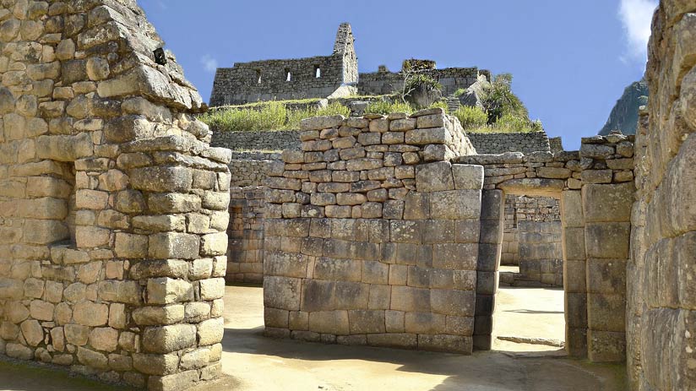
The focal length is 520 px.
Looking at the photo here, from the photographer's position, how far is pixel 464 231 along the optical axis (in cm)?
742

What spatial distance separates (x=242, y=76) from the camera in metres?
37.1

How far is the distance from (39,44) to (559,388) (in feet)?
23.3

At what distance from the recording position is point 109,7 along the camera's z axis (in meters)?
5.54

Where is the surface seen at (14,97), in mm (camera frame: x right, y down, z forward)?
(-3748, -1102, 5840)

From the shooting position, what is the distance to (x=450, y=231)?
7480mm

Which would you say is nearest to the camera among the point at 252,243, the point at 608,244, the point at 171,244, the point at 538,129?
the point at 171,244

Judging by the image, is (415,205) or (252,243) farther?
(252,243)

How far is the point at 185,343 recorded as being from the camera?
5191 mm

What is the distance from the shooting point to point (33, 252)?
559 centimetres

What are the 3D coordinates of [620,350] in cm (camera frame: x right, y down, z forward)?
(365, 208, 696)

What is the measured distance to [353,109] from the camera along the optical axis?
27.7m

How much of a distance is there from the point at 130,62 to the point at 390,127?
392 centimetres

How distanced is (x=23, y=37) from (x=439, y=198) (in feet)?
18.4

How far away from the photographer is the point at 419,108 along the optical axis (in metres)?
27.7

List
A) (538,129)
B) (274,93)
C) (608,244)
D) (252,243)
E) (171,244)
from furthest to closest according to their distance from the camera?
(274,93) > (538,129) > (252,243) > (608,244) > (171,244)

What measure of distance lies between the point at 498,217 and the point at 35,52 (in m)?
6.32

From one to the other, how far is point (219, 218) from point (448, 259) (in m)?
3.39

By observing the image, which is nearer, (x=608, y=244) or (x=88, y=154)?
(x=88, y=154)

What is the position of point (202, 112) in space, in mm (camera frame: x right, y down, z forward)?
(-1859, -1056, 6625)

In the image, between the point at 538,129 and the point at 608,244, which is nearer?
the point at 608,244

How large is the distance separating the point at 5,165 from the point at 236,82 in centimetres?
3239

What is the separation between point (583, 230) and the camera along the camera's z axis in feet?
24.4
